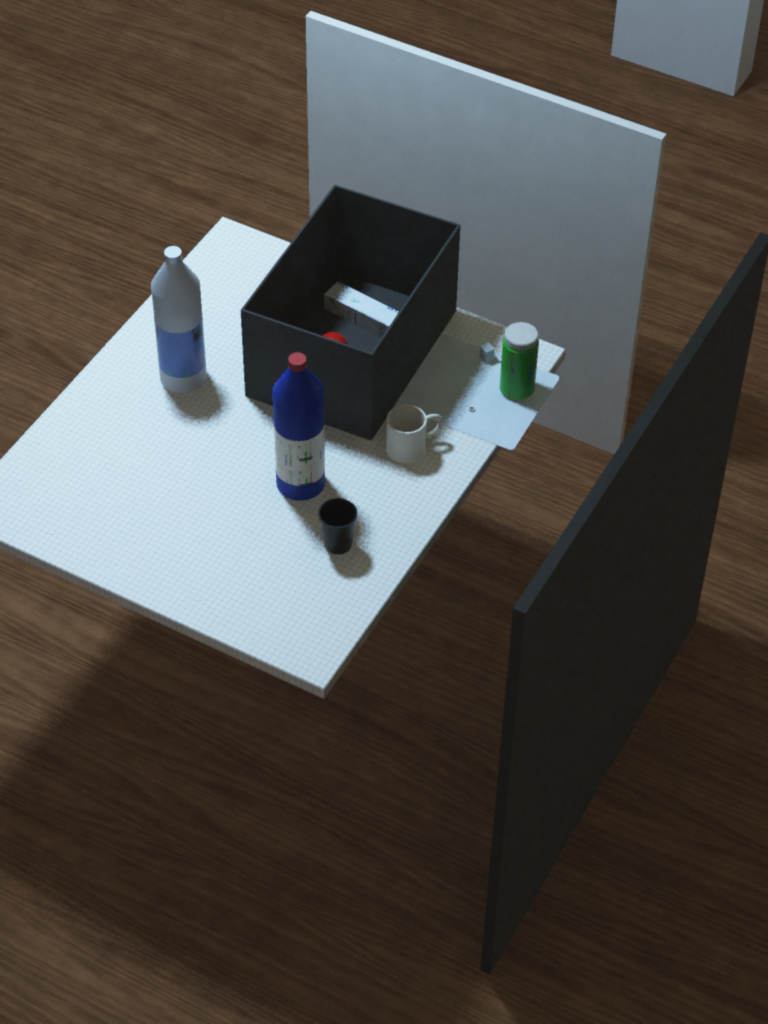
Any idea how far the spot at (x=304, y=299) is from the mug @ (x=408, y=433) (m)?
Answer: 0.43 m.
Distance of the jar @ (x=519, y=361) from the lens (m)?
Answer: 3.87 m.
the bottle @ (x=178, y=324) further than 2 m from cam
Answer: Yes.
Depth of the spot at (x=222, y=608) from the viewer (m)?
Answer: 3.63 m.
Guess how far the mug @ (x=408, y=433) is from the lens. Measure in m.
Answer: 3.79 m.
